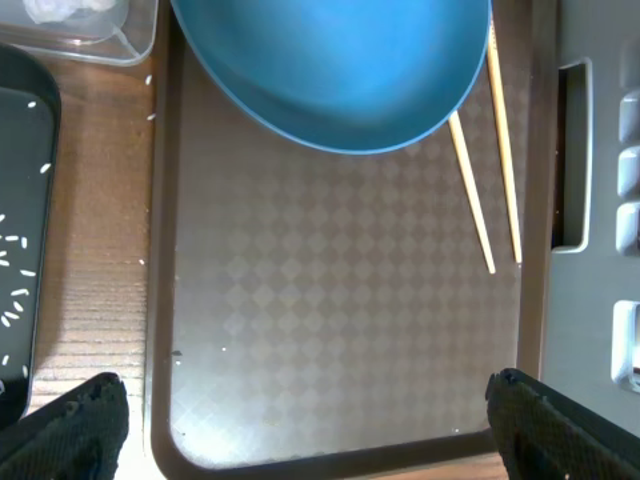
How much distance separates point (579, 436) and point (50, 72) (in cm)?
26.5

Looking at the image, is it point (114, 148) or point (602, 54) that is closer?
point (114, 148)

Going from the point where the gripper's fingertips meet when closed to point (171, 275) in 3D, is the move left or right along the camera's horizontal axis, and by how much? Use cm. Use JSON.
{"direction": "left", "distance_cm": 8.4}

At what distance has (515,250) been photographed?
352 millimetres

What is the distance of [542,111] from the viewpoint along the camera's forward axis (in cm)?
35.4

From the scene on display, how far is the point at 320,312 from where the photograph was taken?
0.961 ft

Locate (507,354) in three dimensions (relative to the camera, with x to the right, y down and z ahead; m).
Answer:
(0.150, 0.092, 0.353)

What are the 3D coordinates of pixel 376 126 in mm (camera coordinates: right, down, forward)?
(36, -74, 281)

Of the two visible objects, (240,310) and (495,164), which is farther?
(495,164)

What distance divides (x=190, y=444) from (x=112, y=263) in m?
0.12

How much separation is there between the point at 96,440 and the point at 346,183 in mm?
237

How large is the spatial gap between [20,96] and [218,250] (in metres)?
0.13

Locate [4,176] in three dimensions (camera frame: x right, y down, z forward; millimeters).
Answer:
(-168, -34, 222)

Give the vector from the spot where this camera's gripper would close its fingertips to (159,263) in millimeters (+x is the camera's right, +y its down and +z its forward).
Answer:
(-91, -20, 157)

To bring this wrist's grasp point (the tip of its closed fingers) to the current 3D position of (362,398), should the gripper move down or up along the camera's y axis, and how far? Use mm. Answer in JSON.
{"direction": "down", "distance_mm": 78}

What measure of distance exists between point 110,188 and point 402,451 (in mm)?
268

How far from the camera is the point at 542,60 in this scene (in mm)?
353

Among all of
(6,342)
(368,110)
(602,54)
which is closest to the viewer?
(6,342)

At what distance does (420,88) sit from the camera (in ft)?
0.94

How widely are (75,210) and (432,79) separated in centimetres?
23.3

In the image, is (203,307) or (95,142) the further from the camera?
(203,307)

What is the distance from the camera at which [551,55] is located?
0.35 metres

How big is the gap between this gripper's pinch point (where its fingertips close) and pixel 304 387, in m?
0.20

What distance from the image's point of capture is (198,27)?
24.1 centimetres

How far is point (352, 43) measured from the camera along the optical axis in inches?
11.63

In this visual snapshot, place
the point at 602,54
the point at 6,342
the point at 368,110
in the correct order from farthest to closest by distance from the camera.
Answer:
the point at 602,54
the point at 368,110
the point at 6,342

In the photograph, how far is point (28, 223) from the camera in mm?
227
